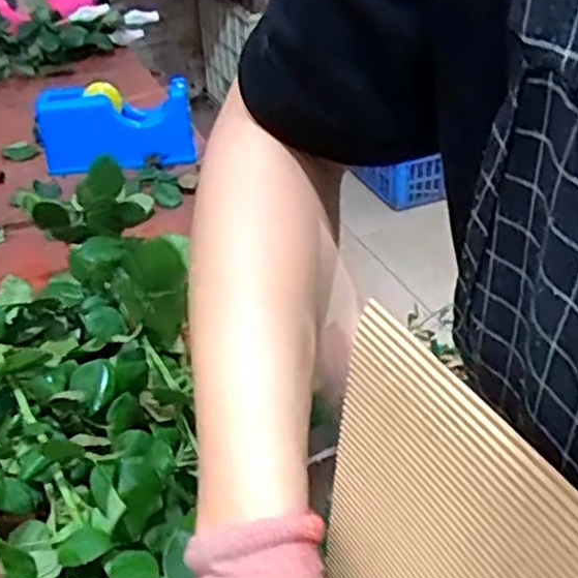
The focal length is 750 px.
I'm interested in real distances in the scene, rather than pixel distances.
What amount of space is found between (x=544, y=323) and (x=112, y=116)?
90.4cm

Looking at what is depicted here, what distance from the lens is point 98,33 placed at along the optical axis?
1586mm

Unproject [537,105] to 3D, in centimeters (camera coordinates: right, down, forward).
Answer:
(6.9, -5.1, 21.2)

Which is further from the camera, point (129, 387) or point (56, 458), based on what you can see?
point (129, 387)

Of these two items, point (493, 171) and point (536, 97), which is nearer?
point (536, 97)

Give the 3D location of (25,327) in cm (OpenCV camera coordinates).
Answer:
(-25.0, 3.6, 69.6)

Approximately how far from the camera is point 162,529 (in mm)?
449

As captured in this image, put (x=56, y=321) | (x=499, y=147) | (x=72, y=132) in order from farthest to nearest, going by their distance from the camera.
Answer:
(x=72, y=132) → (x=56, y=321) → (x=499, y=147)

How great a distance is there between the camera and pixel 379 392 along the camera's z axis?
0.879ft

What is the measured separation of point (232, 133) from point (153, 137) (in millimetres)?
694

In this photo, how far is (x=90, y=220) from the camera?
72.0 cm

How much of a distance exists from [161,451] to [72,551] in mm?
94

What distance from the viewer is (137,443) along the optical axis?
1.675 ft

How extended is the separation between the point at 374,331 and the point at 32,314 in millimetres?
514

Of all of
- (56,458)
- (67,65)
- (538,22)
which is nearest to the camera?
(538,22)

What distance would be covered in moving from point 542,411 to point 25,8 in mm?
1728

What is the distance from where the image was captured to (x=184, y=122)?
1.022m

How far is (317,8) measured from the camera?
0.308 m

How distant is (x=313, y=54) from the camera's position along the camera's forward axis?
1.031 feet

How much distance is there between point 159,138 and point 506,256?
33.43 inches

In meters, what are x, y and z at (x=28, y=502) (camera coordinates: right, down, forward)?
(-0.169, 0.138, 0.473)

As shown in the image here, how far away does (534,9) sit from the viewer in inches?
7.94

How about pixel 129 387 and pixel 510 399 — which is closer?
pixel 510 399
